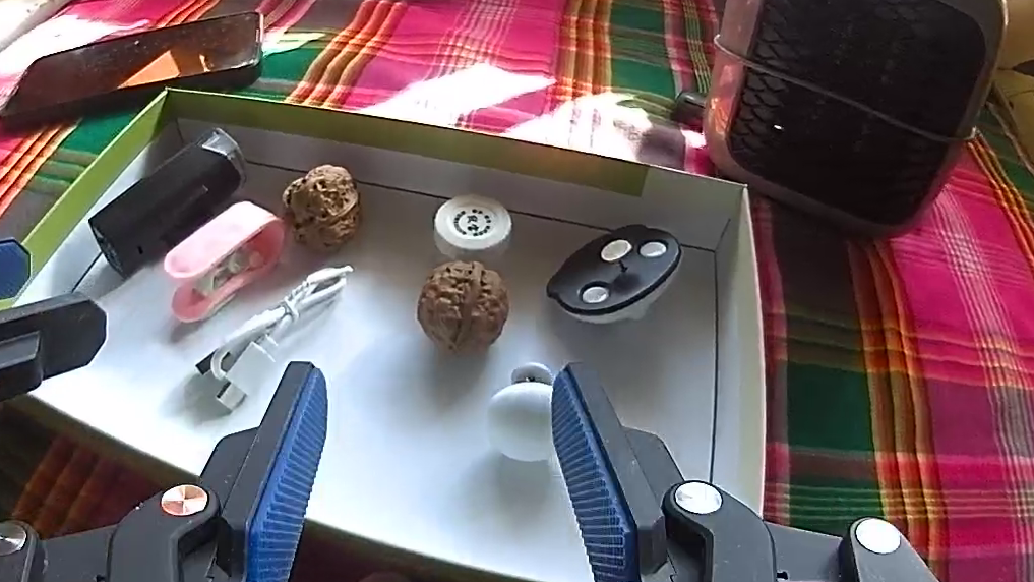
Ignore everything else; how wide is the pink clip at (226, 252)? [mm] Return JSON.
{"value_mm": 25}
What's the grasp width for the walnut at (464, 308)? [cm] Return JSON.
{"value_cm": 2.7}
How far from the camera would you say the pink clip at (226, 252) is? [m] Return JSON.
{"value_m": 0.199}
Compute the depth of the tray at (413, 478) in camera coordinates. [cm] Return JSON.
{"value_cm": 16.8}
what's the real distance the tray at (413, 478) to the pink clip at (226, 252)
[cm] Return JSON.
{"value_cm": 9.4}
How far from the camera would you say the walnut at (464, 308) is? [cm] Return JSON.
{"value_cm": 18.5}
